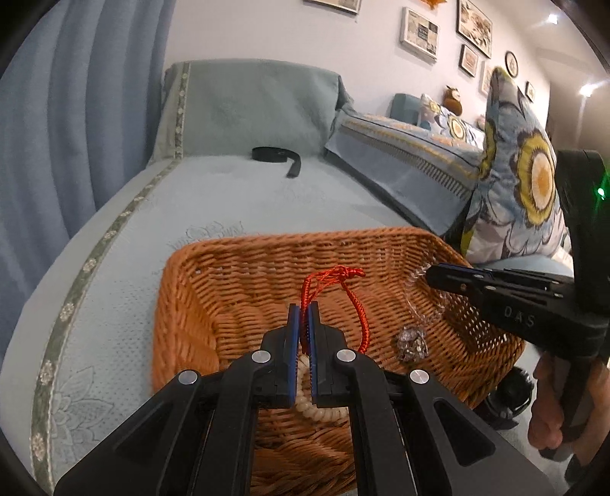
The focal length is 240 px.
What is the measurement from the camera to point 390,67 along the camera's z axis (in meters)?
0.975

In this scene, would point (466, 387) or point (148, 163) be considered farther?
point (148, 163)

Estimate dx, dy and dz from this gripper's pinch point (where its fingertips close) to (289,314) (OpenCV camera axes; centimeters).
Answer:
(-0.7, -0.4, -1.9)

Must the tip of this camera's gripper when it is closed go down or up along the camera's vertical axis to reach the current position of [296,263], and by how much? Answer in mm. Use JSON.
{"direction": "up", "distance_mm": 24}

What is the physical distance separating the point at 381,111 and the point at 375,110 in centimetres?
4.4

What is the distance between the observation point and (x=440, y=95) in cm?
112.5

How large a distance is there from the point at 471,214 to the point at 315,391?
0.430 metres

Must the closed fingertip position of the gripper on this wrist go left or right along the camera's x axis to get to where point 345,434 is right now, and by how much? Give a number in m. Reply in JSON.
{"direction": "right", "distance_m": 0.026}

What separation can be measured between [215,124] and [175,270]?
886mm

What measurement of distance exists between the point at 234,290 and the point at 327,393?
159mm

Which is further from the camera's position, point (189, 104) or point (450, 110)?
point (450, 110)

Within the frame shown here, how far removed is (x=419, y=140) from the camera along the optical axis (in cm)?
53.2

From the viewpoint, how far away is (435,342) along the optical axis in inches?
7.56

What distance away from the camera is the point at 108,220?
13.04 inches

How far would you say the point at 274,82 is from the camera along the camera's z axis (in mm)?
805

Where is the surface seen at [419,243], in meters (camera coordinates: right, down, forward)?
(0.141, -0.011, 0.264)

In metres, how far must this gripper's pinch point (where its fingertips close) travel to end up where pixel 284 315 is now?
0.078

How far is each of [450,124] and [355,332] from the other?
51.84 inches

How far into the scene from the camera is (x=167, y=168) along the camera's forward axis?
25.37 inches

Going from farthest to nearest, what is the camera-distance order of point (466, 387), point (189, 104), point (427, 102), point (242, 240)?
point (427, 102) > point (189, 104) > point (242, 240) > point (466, 387)

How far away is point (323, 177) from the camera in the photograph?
67.2 cm

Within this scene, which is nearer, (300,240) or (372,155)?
(300,240)

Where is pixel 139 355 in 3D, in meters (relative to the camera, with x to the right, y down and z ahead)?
(-0.143, 0.088, 0.150)

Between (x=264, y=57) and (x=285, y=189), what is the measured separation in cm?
86.7

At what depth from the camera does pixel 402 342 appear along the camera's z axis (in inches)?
6.70

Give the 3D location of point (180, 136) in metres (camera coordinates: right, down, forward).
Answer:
(-0.509, -0.475, 0.775)

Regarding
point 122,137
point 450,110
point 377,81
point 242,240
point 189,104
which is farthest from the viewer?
point 450,110
